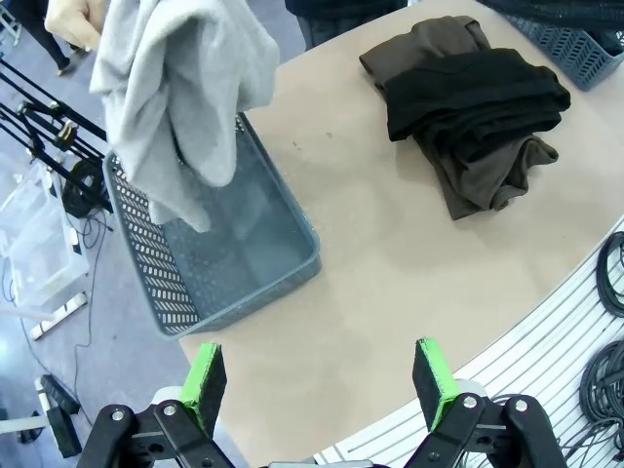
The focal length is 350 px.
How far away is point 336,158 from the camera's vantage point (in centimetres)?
55.1

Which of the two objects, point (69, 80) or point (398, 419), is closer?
point (398, 419)

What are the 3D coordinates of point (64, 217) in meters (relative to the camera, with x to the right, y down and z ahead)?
(-1.293, -0.098, 1.535)

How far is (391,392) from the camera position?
1.480 ft

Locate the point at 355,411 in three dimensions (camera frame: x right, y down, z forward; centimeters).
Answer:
(6.3, 24.7, 45.2)

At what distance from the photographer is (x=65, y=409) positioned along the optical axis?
136.8cm

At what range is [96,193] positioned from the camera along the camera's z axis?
4.813 ft

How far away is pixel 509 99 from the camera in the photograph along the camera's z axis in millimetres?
407

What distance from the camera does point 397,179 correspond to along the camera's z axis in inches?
20.71

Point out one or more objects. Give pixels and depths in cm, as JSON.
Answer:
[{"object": "basket", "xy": [214, 244], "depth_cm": 53.7}]

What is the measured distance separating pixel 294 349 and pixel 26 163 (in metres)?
2.575

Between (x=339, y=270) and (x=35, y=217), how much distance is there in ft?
6.419

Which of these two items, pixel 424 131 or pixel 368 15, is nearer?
pixel 424 131

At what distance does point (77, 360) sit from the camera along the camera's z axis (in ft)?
4.838

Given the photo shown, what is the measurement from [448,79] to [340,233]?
0.934 feet

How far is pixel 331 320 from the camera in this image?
489mm

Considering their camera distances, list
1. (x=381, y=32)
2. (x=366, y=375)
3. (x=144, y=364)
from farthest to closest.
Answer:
(x=144, y=364) → (x=381, y=32) → (x=366, y=375)

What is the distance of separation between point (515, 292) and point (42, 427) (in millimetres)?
2367
